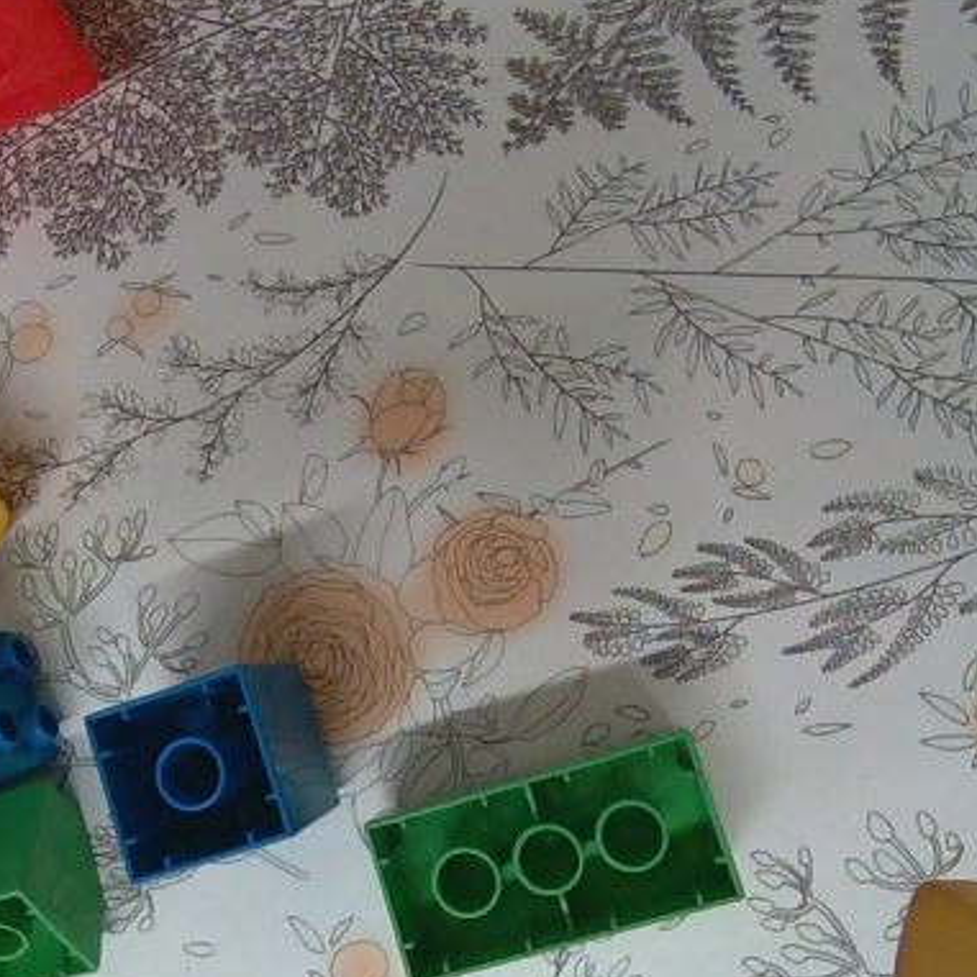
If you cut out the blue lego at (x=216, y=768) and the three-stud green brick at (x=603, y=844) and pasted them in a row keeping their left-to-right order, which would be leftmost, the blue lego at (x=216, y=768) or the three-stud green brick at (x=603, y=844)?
the blue lego

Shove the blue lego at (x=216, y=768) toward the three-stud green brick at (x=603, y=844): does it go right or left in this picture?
right

